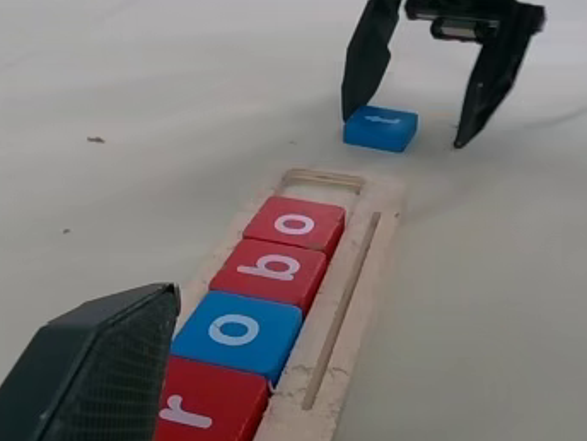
Given the surface at (435, 320) and the surface at (157, 376), return the one farther from the camera.
(1) the surface at (157, 376)
(2) the surface at (435, 320)
(2)

Give an estimate of the distance between the surface at (369, 299) and the surface at (435, 320).
(1) 3.6 centimetres
(2) 2.4 centimetres
(3) 5.4 centimetres
(4) 8.1 centimetres
(2)

From the camera's point of view, is the surface at (335, 228) or the surface at (372, 43) farther away?
(1) the surface at (335, 228)
(2) the surface at (372, 43)
(2)

Estimate depth: the surface at (369, 299).
(1) 37.3 centimetres
(2) 23.6 centimetres
(3) 14.9 centimetres
(2)

